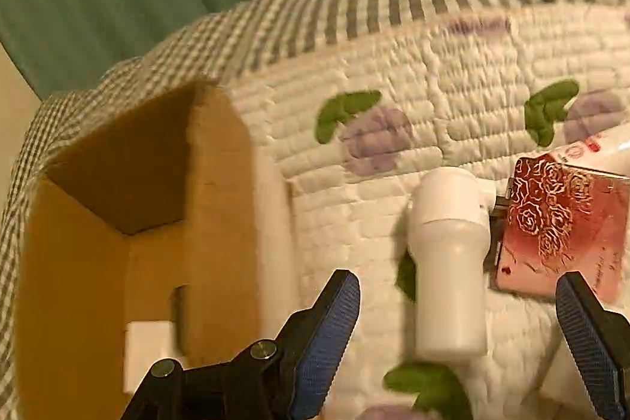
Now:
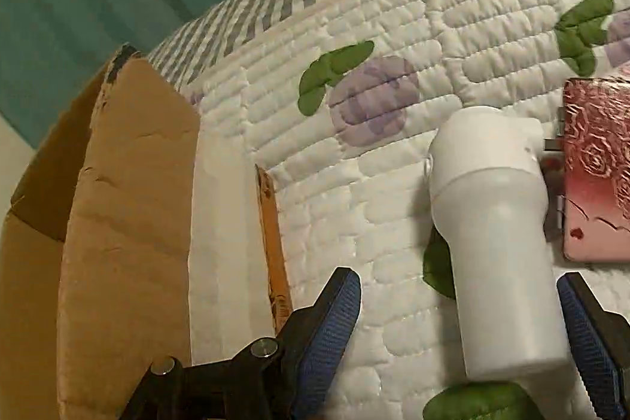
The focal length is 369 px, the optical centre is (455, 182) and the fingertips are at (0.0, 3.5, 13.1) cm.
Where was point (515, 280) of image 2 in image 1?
[458, 297]
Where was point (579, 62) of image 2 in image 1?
[540, 134]
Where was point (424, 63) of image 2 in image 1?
[418, 119]
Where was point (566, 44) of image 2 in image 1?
[532, 118]
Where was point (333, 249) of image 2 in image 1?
[332, 251]
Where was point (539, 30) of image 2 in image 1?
[513, 104]
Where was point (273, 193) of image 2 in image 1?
[292, 201]
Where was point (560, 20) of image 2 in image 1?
[531, 98]
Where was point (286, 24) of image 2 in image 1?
[311, 57]
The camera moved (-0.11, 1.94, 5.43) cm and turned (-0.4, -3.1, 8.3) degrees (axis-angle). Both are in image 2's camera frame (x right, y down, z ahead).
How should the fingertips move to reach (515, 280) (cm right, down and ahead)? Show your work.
Same point in image 1: (458, 297)
Lens distortion: too large to triangulate
Estimated depth ~ 10.3 cm
Right of the camera = (x - centre x) * depth / focal length = (515 - 455) * 10.3 / 369 = 1.7 cm
Down from the camera = (y - centre y) * depth / focal length = (280 - 182) * 10.3 / 369 = 2.7 cm
Offset = (right, down, depth) - fingertips = (1.7, 2.7, 10.3) - (0.0, 3.5, 13.1) = (1.7, -0.8, -2.8) cm
Between the fingers? maybe
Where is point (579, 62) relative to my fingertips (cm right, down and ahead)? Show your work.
Same point in image 1: (540, 134)
Lens distortion: too large to triangulate
Estimated depth ~ 16.8 cm
Right of the camera ~ 6.1 cm
Down from the camera ~ -6.0 cm
Offset = (right, down, depth) - fingertips = (6.1, -6.0, 16.8) - (0.0, 3.5, 13.1) = (6.1, -9.5, 3.7) cm
Between the fingers? no
